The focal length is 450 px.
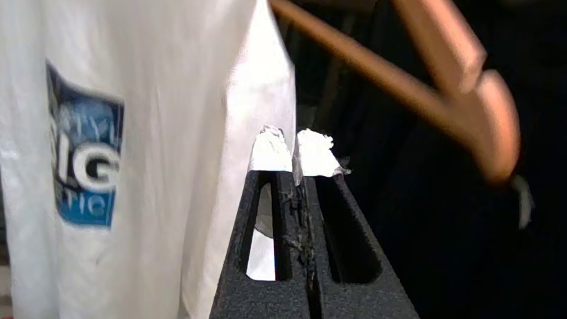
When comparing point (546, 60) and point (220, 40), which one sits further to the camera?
point (546, 60)

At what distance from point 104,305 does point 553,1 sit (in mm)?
502

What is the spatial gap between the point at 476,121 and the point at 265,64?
0.118 meters

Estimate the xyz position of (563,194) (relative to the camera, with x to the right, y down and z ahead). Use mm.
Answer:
(228, 29, 383)

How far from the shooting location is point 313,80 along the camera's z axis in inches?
39.95

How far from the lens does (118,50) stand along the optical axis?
1.049 ft

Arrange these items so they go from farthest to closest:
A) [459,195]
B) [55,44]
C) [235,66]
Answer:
[459,195], [55,44], [235,66]

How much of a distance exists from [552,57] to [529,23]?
0.045 metres

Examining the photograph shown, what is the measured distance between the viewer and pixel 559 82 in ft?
1.231

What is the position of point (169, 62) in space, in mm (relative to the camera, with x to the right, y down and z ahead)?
(-71, -61, 276)

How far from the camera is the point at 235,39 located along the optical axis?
24.2cm

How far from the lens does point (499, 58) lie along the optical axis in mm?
438

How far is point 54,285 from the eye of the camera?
1.775ft

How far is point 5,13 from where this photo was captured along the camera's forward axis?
405 millimetres

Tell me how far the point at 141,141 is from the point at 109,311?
0.218 m

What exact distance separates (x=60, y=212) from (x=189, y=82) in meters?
0.222

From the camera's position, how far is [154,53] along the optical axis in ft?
0.941

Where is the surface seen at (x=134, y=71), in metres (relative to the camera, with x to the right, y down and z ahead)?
(-0.107, -0.063, 0.316)

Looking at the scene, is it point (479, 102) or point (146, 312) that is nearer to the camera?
point (479, 102)

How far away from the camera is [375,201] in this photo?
591mm

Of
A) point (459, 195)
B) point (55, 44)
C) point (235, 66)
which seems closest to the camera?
point (235, 66)

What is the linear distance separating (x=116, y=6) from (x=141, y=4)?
0.100ft

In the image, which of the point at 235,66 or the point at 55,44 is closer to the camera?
the point at 235,66
